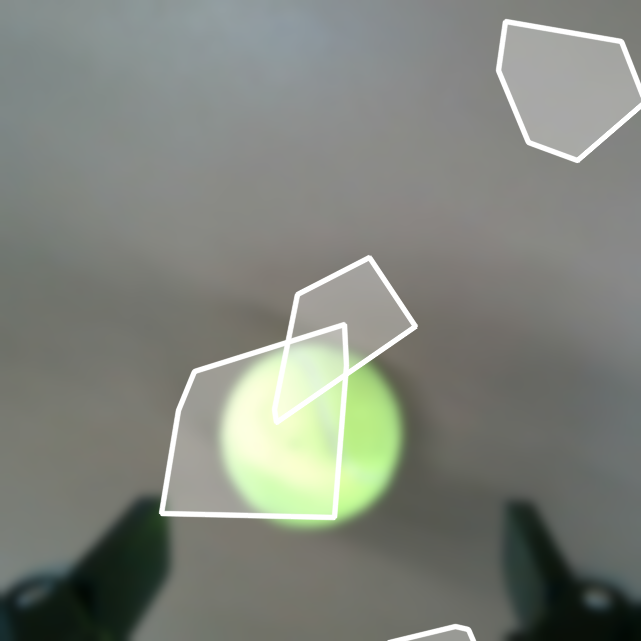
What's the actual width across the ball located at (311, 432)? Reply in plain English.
Measured across, the ball located at (311, 432) comes to 63 mm.
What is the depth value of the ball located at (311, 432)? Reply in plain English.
The picture puts the ball located at (311, 432) at a depth of 181 mm.
